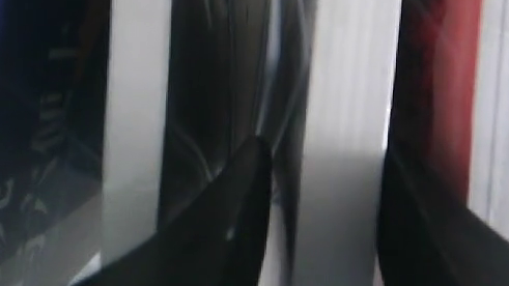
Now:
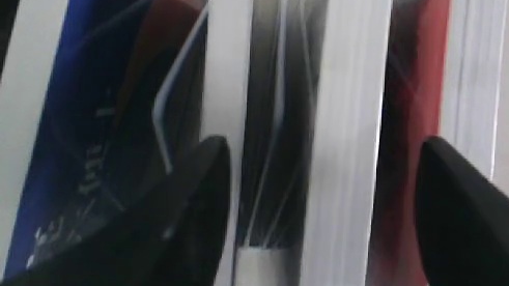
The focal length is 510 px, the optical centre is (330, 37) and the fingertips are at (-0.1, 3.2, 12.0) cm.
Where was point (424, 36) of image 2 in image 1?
out of view
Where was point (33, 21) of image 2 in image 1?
out of view
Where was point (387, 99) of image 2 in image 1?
[402, 40]
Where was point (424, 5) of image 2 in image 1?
out of view
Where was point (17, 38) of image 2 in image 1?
out of view
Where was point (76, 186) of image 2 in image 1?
[29, 143]
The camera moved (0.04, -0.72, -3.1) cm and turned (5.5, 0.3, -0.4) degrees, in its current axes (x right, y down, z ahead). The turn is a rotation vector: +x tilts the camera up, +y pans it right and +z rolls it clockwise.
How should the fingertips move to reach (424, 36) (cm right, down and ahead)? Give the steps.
Same point in image 1: out of view, so can't triangulate
Depth ~ 15.6 cm
Right of the camera = (x - centre x) * depth / focal length = (424 - 330) * 15.6 / 510 = 2.9 cm
Down from the camera = (y - centre y) * depth / focal length = (36 - 37) * 15.6 / 510 = 0.0 cm
From the fingertips = (right, down, depth) - fingertips = (2.9, 0.0, 15.6) - (-0.1, 3.2, 12.0) = (3.0, -3.2, 3.6) cm
If I closed now, would that point be between the fingertips? no
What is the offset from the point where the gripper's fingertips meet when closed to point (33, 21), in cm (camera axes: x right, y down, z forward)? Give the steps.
Same point in image 1: out of view, so can't triangulate
Depth ~ 13.1 cm
Right of the camera = (x - centre x) * depth / focal length = (33 - 330) * 13.1 / 510 = -7.6 cm
Down from the camera = (y - centre y) * depth / focal length = (21 - 37) * 13.1 / 510 = -0.4 cm
From the fingertips = (right, down, depth) - fingertips = (-7.6, -0.4, 13.1) - (-0.1, 3.2, 12.0) = (-7.5, -3.6, 1.1) cm
If I closed now, would that point be between the fingertips? no
